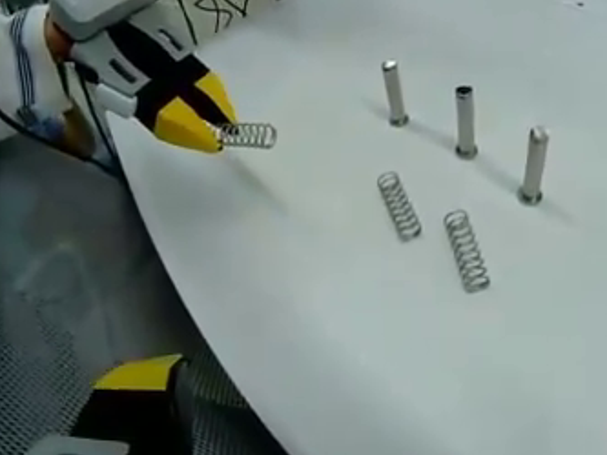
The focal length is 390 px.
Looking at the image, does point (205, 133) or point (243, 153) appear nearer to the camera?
point (205, 133)

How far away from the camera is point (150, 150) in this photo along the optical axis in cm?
43.1

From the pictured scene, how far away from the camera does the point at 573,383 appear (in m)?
0.153

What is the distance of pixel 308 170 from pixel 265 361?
159 mm

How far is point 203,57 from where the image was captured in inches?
22.33

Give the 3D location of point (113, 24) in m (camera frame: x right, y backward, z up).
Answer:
(-0.146, -0.228, 0.138)

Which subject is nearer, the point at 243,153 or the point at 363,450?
the point at 363,450

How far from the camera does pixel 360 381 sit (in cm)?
20.0

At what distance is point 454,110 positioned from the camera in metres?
0.305

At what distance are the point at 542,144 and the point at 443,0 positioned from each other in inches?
15.45

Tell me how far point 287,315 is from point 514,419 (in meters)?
0.147

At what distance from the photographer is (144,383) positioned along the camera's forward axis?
0.092m

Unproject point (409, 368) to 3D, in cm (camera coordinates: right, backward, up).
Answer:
(5.4, -19.5, -7.8)

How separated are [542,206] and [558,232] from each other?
0.075 ft

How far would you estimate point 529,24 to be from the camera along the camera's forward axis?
36.2cm

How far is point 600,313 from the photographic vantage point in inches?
6.53

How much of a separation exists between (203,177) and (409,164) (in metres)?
0.193

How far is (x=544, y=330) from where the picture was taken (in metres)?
0.176

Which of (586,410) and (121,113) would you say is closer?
(586,410)

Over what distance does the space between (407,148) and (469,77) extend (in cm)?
11.6

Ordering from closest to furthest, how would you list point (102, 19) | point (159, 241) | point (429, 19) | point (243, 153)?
1. point (102, 19)
2. point (159, 241)
3. point (243, 153)
4. point (429, 19)

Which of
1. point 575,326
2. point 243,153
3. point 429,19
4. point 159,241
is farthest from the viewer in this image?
point 429,19

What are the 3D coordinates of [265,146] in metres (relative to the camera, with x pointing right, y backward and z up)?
(-0.025, -0.243, 0.051)
